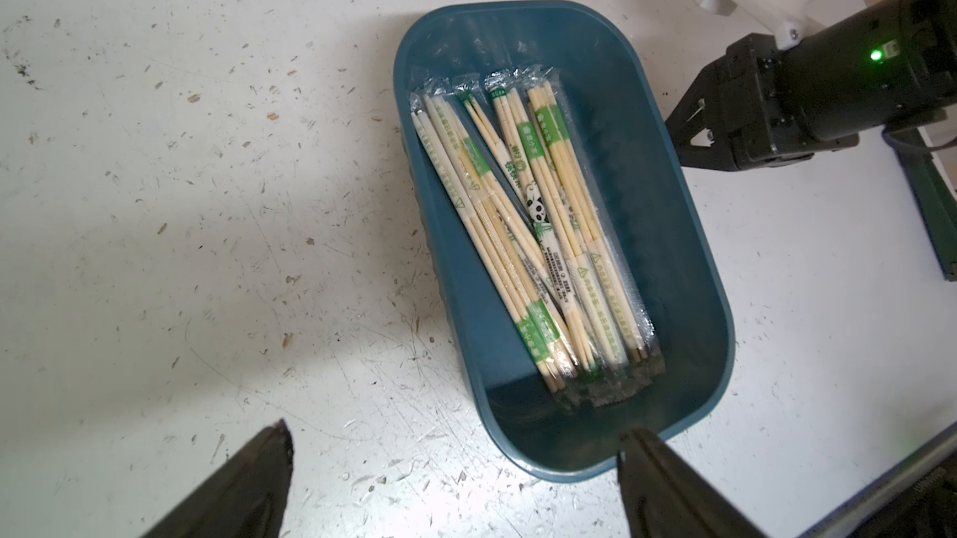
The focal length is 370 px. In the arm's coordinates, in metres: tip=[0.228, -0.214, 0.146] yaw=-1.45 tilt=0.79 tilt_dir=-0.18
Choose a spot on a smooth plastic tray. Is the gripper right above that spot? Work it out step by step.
Smooth plastic tray: pixel (563, 446)
Spot straight below the gripper: (393, 390)
Error right in the picture ≈ 0.088 m
Error up in the picture ≈ -0.025 m
Picture right, in the arm's axes = (cos(yaw), sin(yaw)) = (cos(-1.45), sin(-1.45)) = (0.121, -0.993)
Picture up, in the arm's axes = (-sin(yaw), cos(yaw)) = (0.993, 0.121)
Move = error right × picture right + error up × picture up = 0.088 × (0.121, -0.993) + (-0.025) × (0.993, 0.121) = (-0.014, -0.090) m
New position = tip + move = (0.228, -0.214) + (-0.014, -0.090) = (0.214, -0.304) m
Distance to move = √((-0.014)² + (-0.090)²) = 0.091 m
Lined up (within 0.02 m)? 0.091 ≥ 0.02, so no
